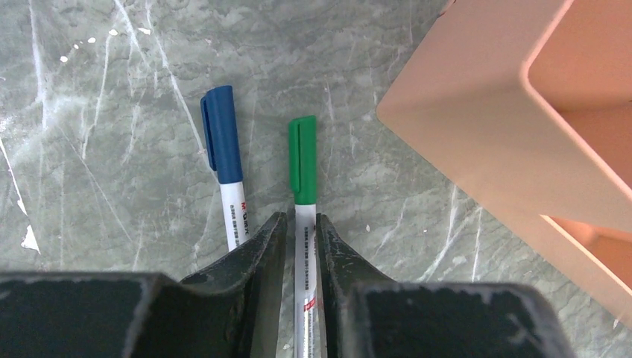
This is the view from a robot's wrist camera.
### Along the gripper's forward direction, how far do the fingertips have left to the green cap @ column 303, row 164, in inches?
0.7 in

